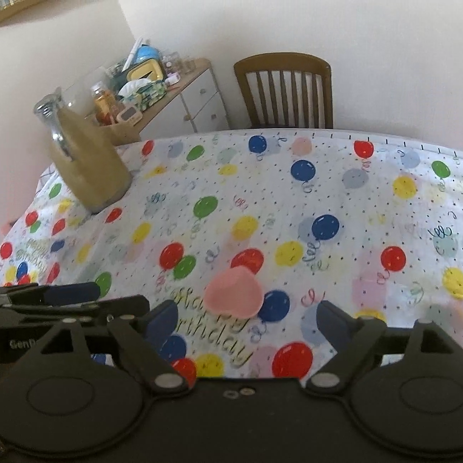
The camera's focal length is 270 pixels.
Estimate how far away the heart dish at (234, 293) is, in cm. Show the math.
True span ≈ 6.4 cm
Edge pixels: (230, 316), (238, 266)
Apparent span = √((238 - 230)² + (316 - 266)²) = 51 px
Depth = focal length × true span / apparent span = 270 × 6.4 / 51 = 33.9 cm
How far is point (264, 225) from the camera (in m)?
0.40
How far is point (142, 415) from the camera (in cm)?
4.3
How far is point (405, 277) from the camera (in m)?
0.29
